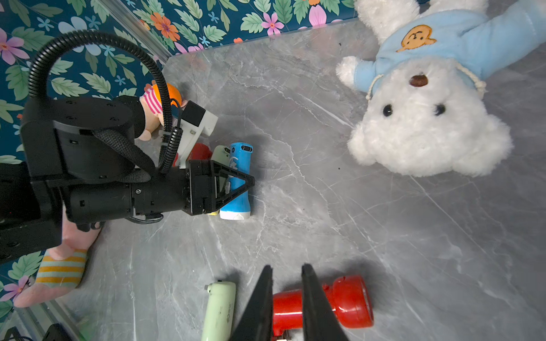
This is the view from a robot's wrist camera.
### Find the gripper displacement, left-right and up-down in the camera view, that aligns it with the red flashlight at 347,297.
(1) right: 7 centimeters / up: 12 centimeters
(2) left: 7 centimeters / up: 12 centimeters
(3) left: 7 centimeters / down: 12 centimeters
(4) right: 7 centimeters / down: 12 centimeters
4

### Measured only along the gripper's pointing direction, how far away from the fingertips is the red flashlight at 347,297?
(1) 22 centimeters
(2) 6 centimeters
(3) 9 centimeters
(4) 14 centimeters
2

